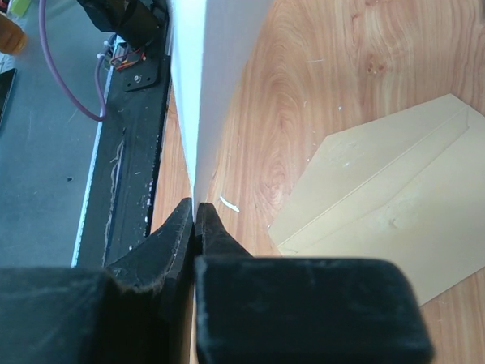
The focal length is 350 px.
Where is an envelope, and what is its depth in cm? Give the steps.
Pixel: (423, 193)
Opposite edges: (365, 124), (461, 280)
Size in pixels = √((461 - 365)² + (280 - 124)²) = 183 px
True size ≈ 16.0 cm
Depth = focal length · true size / size in pixels = 350 · 16.0 / 183 = 30.6 cm
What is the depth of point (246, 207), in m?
0.393
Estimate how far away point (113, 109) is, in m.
0.560
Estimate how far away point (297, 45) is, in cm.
42.7
